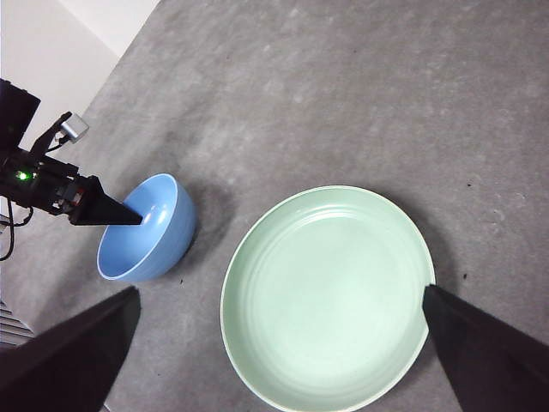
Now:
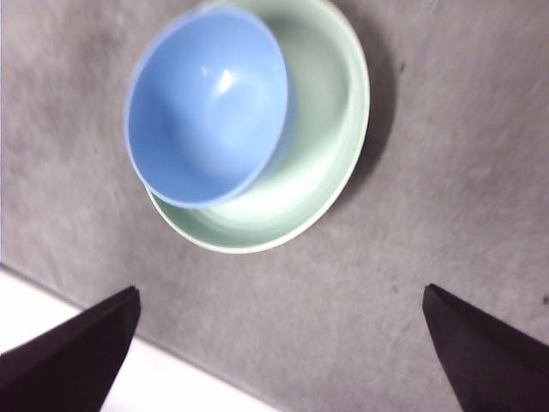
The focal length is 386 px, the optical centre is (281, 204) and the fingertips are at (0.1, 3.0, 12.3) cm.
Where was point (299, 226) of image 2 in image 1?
[375, 394]
